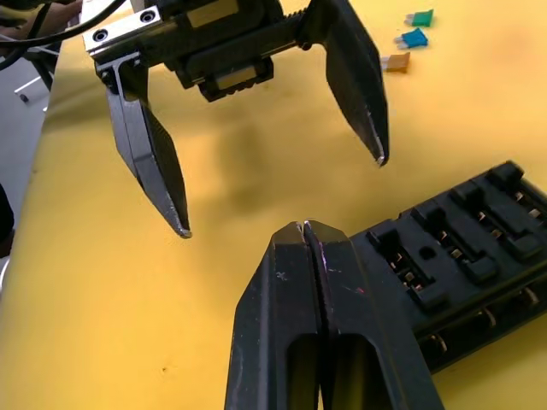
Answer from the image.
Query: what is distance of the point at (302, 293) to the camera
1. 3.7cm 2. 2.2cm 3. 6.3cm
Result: 3. 6.3cm
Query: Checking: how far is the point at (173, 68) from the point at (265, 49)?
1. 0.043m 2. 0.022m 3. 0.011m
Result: 1. 0.043m
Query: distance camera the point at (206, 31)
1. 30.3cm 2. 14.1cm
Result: 2. 14.1cm
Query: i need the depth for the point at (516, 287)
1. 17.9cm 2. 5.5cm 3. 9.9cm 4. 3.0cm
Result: 3. 9.9cm
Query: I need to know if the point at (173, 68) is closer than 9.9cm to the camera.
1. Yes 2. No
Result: 2. No
